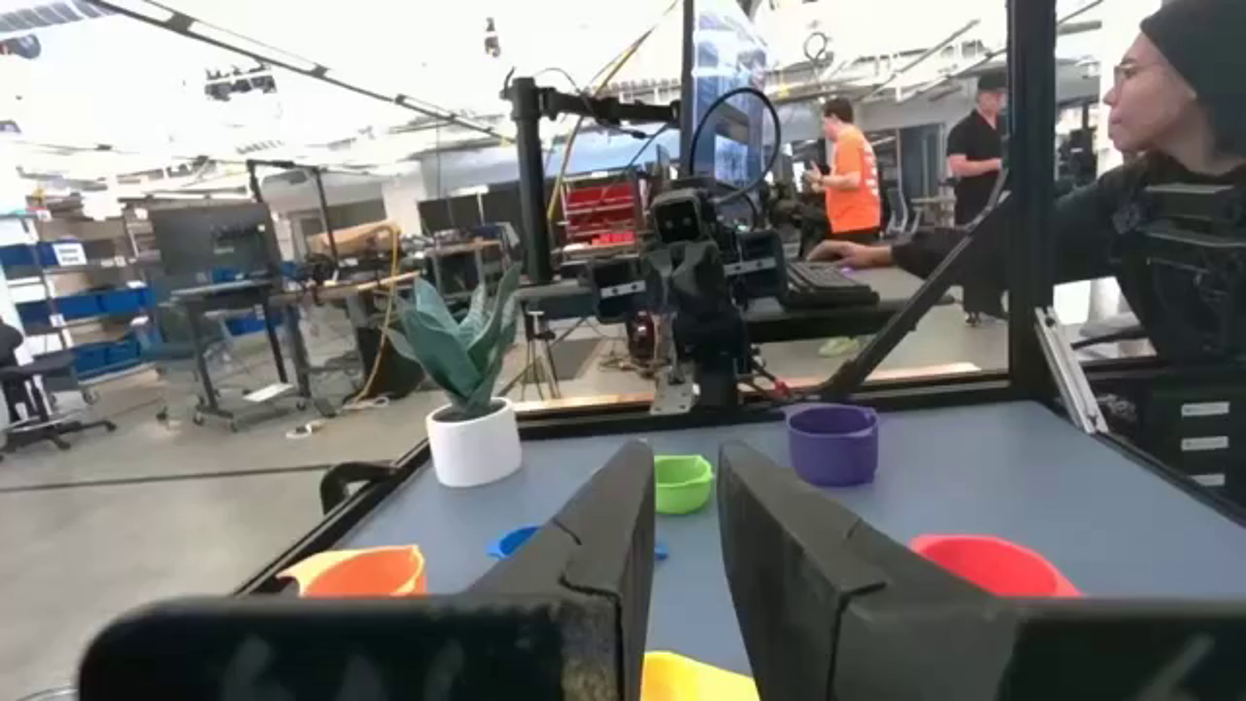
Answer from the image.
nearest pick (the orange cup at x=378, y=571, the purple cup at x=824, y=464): the orange cup
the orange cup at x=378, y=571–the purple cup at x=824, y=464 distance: 37.7 centimetres
